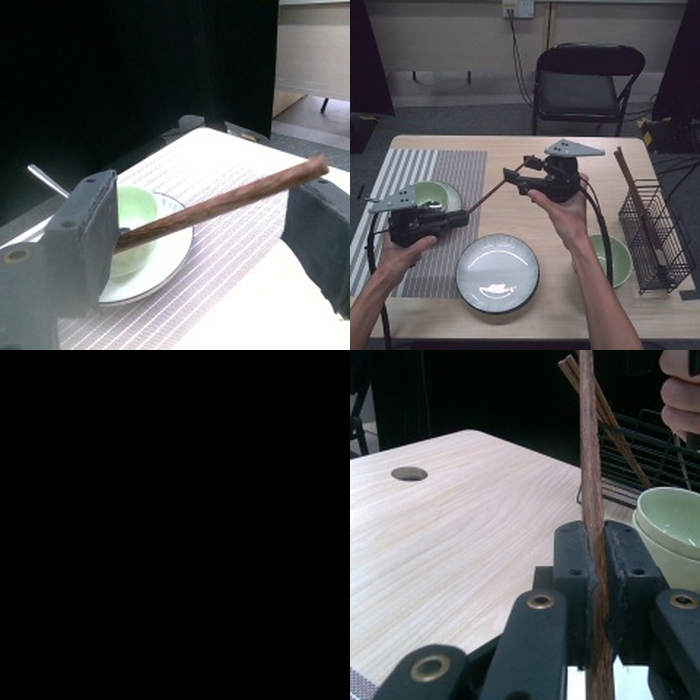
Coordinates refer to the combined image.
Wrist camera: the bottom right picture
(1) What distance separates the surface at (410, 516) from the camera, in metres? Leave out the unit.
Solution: 0.414
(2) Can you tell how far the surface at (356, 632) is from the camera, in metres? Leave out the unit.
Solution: 0.271
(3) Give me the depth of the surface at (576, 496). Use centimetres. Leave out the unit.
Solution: 52.8
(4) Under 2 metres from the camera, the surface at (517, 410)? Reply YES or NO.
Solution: YES
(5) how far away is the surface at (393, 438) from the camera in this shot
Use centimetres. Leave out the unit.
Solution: 156.1
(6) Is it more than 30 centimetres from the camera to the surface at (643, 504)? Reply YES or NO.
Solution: YES
